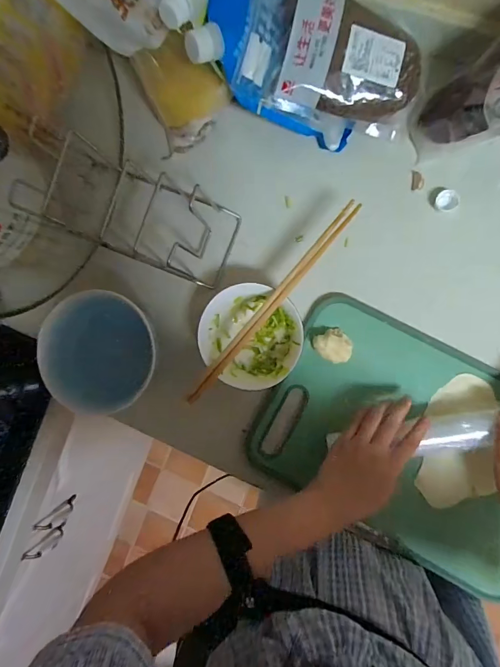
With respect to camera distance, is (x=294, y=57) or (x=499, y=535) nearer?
(x=294, y=57)

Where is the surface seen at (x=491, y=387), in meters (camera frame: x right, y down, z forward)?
(0.280, 0.062, 0.431)

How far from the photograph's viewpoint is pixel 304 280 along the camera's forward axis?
1.586ft

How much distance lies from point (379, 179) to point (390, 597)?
469 mm

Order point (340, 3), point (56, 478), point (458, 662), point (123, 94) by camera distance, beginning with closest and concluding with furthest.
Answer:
point (458, 662) < point (340, 3) < point (123, 94) < point (56, 478)

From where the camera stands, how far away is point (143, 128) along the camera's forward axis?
47.6cm

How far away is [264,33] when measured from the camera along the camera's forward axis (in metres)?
0.395

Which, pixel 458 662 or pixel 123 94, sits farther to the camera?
pixel 123 94

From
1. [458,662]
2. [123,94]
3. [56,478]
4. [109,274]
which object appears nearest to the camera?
[458,662]

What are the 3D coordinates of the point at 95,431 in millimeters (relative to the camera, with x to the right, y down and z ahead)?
(-312, 199, 755)

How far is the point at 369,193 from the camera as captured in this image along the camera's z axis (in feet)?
1.537

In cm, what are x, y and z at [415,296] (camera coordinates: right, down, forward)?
(21.3, -4.7, 48.1)

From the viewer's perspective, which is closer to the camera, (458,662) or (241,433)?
(458,662)

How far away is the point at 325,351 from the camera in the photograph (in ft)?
1.473

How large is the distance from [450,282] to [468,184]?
11.6cm

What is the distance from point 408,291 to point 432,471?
0.739 feet

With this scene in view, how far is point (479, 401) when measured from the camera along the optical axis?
0.429m

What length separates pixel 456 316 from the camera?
0.472m

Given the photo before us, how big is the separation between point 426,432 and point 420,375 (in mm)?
70

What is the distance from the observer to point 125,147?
0.482 metres

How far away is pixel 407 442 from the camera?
1.326 ft

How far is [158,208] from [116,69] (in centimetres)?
15.4

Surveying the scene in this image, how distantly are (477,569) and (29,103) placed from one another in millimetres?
814
